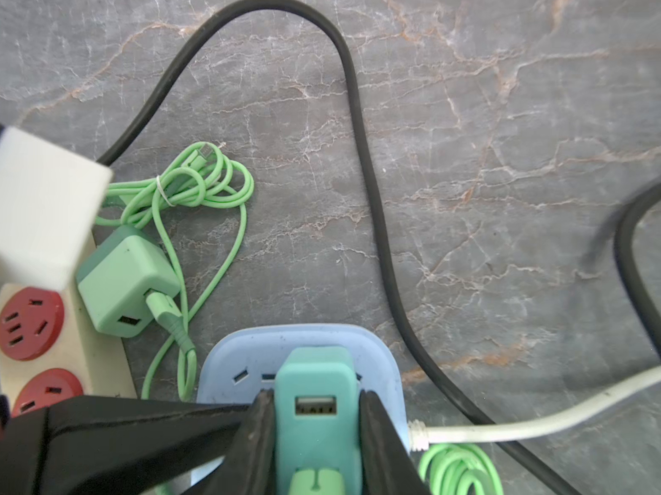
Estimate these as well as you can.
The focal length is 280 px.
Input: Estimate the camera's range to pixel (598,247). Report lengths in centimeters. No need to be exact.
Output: roughly 17 centimeters
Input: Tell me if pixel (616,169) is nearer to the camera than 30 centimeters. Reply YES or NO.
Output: YES
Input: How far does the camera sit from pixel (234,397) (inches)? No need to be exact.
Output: roughly 5 inches
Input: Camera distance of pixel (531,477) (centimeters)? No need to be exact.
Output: roughly 15 centimeters
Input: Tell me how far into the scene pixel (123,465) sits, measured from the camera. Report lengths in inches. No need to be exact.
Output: roughly 3 inches
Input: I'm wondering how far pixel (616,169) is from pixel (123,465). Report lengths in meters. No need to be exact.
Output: roughly 0.27 meters
